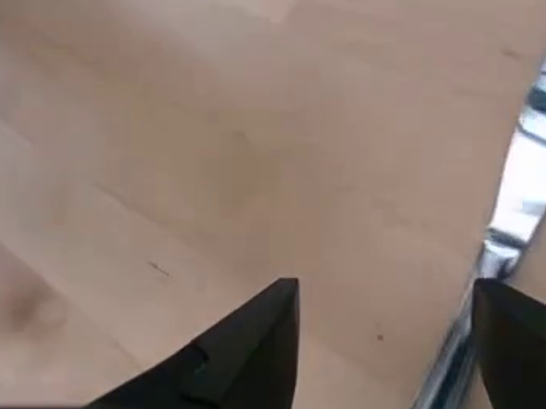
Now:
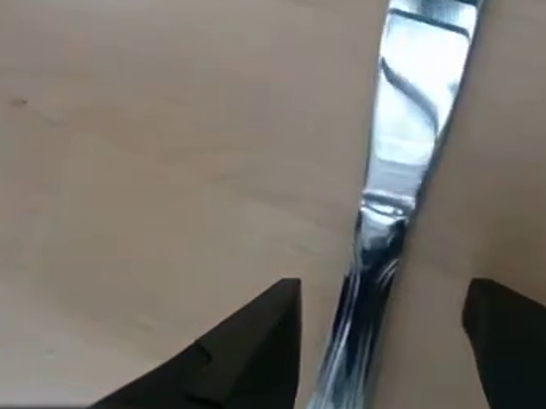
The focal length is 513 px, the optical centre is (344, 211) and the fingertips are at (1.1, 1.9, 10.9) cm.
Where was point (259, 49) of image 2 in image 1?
[426, 122]
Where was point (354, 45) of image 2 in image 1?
[494, 130]
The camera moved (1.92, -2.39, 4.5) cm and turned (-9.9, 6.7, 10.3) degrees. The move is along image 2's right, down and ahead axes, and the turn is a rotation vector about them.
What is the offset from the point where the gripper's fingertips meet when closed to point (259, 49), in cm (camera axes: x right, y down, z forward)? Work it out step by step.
Match in image 1: (426, 122)
Lens distortion: small
Without the rotation = (426, 122) rotated by (9.9, -6.7, -10.3) degrees = (342, 20)
Parallax in x = 342 - 259 = 83 px
Pixels from centre = 342 - 344 = -2 px
Depth = (focal length · move right - pixels from centre · move ahead) / parallax = (513 · 1.92 - (-2) · 4.5) / 83 = (984.96 - (-9)) / 83 = 993.96 / 83 = 12.0 cm
Right of the camera = (x - centre x) · depth / focal length = (259 - 344) · 12.0 / 513 = -2.0 cm
Down from the camera = (y - centre y) · depth / focal length = (49 - 211) · 12.0 / 513 = -3.8 cm
From the fingertips = (right, down, depth) - fingertips = (-2.0, -3.8, 12.0) - (1.1, 1.9, 10.9) = (-3.1, -5.7, 1.1) cm
If I closed now, would that point be between the fingertips? no
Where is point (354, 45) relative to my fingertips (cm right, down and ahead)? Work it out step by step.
Match in image 1: (494, 130)
Lens distortion: small
Without the rotation = (494, 130) rotated by (9.9, -6.7, -10.3) degrees = (411, 18)
Parallax in x = 411 - 354 = 57 px
Pixels from centre = 411 - 344 = 67 px
Depth = (focal length · move right - pixels from centre · move ahead) / parallax = (513 · 1.92 - 67 · 4.5) / 57 = (984.96 - 301.5) / 57 = 683.46 / 57 = 12.0 cm
Right of the camera = (x - centre x) · depth / focal length = (354 - 344) · 12.0 / 513 = 0.2 cm
Down from the camera = (y - centre y) · depth / focal length = (45 - 211) · 12.0 / 513 = -3.9 cm
From the fingertips = (right, down, depth) - fingertips = (0.2, -3.9, 12.0) - (1.1, 1.9, 10.9) = (-0.9, -5.8, 1.1) cm
If I closed now, would that point be between the fingertips? no
